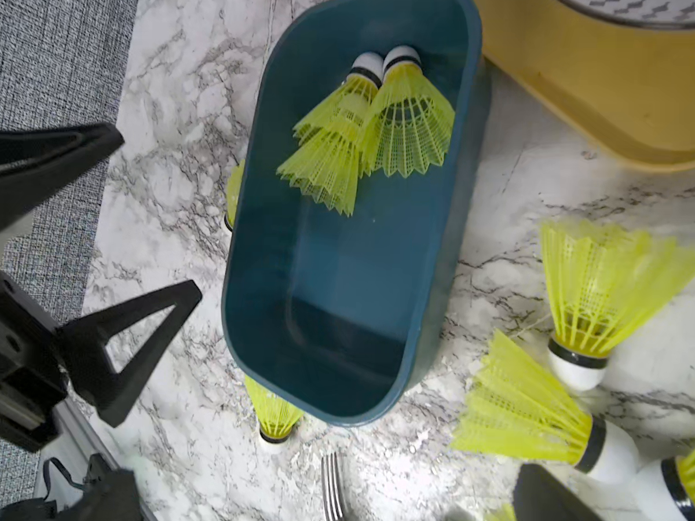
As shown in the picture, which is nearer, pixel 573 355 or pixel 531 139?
pixel 573 355

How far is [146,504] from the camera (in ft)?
1.479

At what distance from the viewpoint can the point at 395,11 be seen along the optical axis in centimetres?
25.0

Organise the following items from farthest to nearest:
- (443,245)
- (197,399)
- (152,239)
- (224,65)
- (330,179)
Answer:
(152,239) → (224,65) → (197,399) → (330,179) → (443,245)

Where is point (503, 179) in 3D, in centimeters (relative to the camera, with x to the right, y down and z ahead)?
(9.6, -4.7, 25.1)

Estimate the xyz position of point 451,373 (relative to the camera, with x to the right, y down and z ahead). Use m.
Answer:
(0.067, 0.069, 0.256)

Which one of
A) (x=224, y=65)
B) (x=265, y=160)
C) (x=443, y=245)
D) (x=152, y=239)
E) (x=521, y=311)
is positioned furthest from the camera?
(x=152, y=239)

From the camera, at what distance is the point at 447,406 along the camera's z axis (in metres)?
0.255

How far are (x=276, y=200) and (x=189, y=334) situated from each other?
21.4cm

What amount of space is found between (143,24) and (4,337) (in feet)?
2.051

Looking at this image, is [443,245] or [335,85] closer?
[443,245]

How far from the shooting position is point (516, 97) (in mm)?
252

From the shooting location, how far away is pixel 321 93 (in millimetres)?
316

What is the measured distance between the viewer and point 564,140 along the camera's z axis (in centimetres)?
23.4

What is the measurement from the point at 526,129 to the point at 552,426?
15.9cm

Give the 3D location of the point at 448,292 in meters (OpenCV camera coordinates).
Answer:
(0.064, 0.019, 0.253)

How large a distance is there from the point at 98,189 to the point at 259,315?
21.36 inches

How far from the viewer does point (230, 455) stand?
37.1cm

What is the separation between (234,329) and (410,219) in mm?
153

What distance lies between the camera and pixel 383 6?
25.0 cm

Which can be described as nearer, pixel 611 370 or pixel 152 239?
pixel 611 370

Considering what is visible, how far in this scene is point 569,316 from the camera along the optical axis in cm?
19.5

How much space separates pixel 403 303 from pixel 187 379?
0.283 metres
